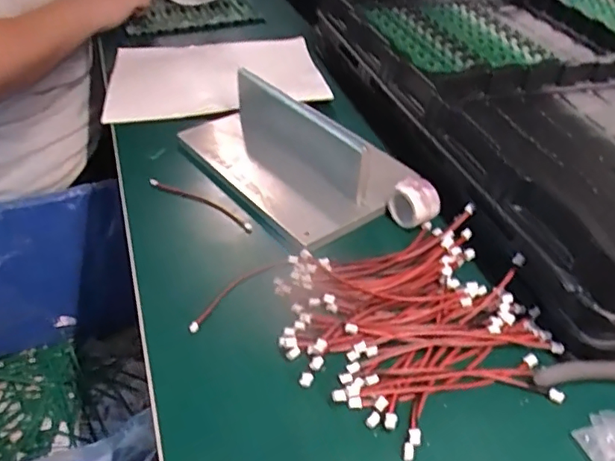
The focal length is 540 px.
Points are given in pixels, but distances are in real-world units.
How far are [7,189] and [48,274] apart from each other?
13.7cm

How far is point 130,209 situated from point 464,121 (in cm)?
28.1

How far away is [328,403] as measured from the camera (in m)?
0.313

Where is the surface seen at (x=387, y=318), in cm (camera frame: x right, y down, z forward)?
(5.3, 5.8, 35.7)

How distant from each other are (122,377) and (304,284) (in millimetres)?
503

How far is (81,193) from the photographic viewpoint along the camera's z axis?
0.694 metres

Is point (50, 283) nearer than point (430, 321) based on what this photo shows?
No

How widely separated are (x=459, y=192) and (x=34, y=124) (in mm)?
581

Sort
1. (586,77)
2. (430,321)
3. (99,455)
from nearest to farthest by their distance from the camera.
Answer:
1. (430,321)
2. (99,455)
3. (586,77)

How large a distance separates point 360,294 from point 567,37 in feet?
1.485

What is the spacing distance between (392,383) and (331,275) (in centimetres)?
9.1

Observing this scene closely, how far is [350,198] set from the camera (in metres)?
0.437

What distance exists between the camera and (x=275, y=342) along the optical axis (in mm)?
342

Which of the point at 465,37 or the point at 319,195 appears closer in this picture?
the point at 319,195

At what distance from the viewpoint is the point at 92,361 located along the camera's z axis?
781mm

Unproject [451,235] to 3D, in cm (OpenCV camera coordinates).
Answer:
(10.9, 0.4, 41.1)

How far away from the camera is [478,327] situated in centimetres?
35.3

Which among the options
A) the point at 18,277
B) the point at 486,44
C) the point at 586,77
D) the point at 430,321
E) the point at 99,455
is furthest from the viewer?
the point at 18,277

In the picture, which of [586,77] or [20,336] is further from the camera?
[20,336]

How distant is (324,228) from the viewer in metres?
0.419

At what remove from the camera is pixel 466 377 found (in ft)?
1.083

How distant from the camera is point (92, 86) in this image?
780 mm

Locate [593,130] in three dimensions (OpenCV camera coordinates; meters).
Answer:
(0.251, -0.087, 0.474)
